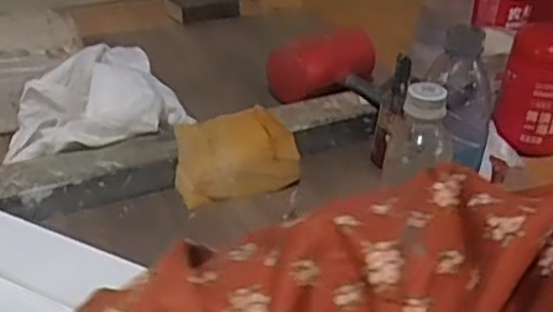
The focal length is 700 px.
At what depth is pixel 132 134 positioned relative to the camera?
0.731m

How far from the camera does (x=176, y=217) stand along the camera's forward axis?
25.86 inches

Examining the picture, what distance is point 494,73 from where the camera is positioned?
2.862 feet

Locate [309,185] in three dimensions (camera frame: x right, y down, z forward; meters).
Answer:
(0.035, 0.031, 0.739)

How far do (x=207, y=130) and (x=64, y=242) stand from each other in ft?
0.945

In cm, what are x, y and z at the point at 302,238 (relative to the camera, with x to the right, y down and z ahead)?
(1.0, 3.1, 26.2)

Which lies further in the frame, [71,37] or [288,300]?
[71,37]

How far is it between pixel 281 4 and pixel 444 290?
1029 mm

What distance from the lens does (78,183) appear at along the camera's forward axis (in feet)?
2.180

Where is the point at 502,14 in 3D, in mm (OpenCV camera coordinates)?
(318, -198, 1006)

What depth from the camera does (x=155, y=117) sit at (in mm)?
729

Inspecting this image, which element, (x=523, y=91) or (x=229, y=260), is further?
(x=523, y=91)

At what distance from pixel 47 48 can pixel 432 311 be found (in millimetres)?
635

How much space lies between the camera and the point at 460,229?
9.98 inches

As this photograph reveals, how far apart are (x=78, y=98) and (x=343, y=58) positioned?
33.4cm

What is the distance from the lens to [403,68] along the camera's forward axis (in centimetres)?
75.7

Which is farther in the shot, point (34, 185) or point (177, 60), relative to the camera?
point (177, 60)

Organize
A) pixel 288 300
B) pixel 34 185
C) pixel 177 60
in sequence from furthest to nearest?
pixel 177 60 > pixel 34 185 > pixel 288 300

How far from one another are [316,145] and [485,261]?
55.3 centimetres

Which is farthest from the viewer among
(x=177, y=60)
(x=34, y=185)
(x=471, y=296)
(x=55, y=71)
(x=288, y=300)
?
(x=177, y=60)

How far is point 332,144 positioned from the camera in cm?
78.7

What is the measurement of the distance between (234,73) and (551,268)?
0.725 m

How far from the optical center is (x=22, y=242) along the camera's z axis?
396 mm
